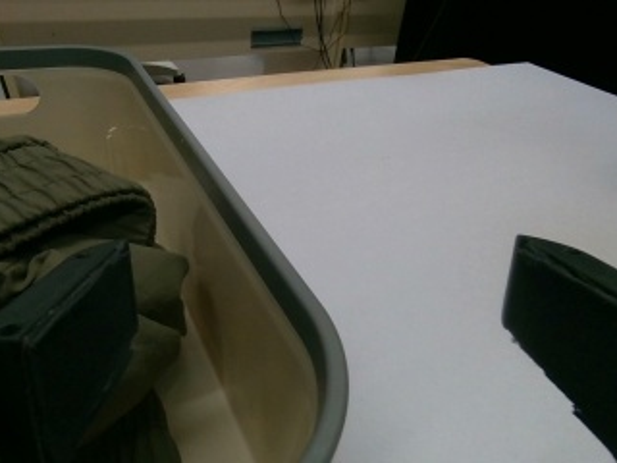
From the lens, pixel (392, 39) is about 185.2 centimeters away.
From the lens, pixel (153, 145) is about 21.0 centimeters away.
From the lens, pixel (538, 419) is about 19.1 centimeters away.
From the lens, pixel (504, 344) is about 22.1 centimeters away.
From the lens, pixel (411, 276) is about 25.4 centimeters away.
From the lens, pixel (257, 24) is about 148.8 centimeters away.
